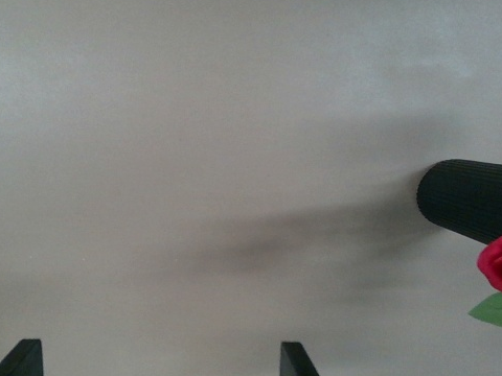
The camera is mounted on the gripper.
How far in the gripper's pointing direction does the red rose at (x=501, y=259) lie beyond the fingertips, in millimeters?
Around 94 millimeters
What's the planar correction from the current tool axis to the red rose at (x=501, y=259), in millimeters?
Right 211 millimeters, up 12 millimeters
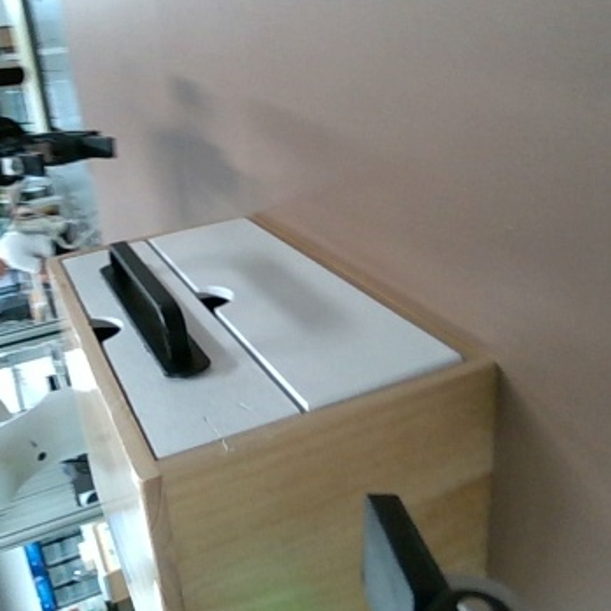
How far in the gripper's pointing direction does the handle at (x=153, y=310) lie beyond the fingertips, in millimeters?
Around 267 millimeters
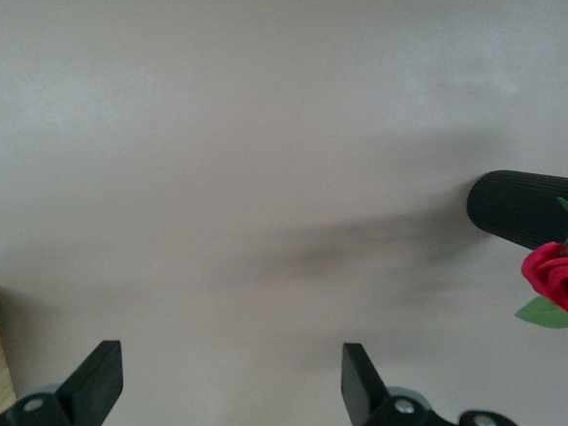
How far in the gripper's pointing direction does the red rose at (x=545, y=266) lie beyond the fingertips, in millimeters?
Around 88 millimeters
